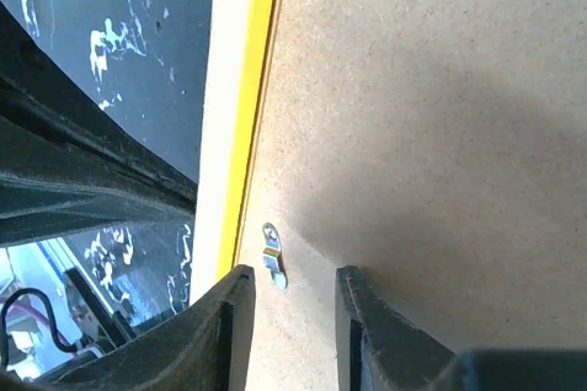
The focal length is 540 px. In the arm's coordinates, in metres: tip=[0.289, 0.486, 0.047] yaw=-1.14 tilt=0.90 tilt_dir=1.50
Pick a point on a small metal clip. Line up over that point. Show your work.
Small metal clip: at (273, 245)
Where the gripper would land: (327, 258)
Error right in the image ≈ -0.025 m
Error up in the image ≈ -0.007 m, ignoring height (the point only appears above the landing spot because of the viewpoint)
Image right, in the arm's axes = (cos(yaw), sin(yaw)) = (cos(-1.14), sin(-1.14)) = (0.418, -0.909)
Image up, in the arm's axes = (-sin(yaw), cos(yaw)) = (0.909, 0.418)
Move = error right × image right + error up × image up = -0.025 × (0.418, -0.909) + (-0.007) × (0.909, 0.418) = (-0.017, 0.020) m
Goal = tip + move = (0.289, 0.486) + (-0.017, 0.020) = (0.272, 0.506) m
Distance to move = √((-0.017)² + 0.020²) = 0.026 m
Lined up before moving (within 0.02 m)? 0.026 ≥ 0.02, so no
